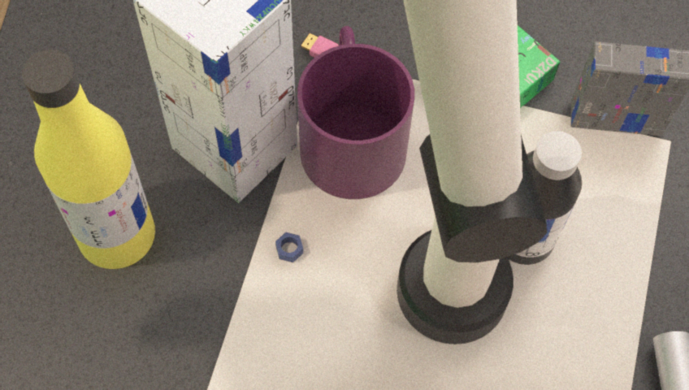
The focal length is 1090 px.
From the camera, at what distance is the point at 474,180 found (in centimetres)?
59.6

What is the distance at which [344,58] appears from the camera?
2.698 feet

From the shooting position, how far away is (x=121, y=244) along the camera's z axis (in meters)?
0.79

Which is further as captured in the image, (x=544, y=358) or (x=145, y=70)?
(x=145, y=70)

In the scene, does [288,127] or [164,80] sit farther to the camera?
[288,127]

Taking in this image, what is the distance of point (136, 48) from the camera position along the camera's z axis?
0.92 m

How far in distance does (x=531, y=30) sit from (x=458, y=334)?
29.5 centimetres

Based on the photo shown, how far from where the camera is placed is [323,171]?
2.711 ft

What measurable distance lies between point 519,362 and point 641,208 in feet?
0.54

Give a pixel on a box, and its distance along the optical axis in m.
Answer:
(630, 88), 0.827 m

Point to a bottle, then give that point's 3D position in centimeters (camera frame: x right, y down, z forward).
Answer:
(87,166), at (-16.4, -1.8, 69.3)

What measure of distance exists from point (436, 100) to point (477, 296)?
0.28m

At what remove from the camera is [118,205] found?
74.4cm

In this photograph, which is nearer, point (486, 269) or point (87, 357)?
point (486, 269)

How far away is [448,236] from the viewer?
2.092ft

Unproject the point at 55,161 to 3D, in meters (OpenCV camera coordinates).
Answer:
(-0.184, -0.021, 0.689)

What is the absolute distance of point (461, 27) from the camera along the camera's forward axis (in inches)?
17.94

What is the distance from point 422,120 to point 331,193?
0.10 meters

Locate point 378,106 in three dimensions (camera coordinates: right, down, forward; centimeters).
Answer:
(2.7, -7.2, 87.7)
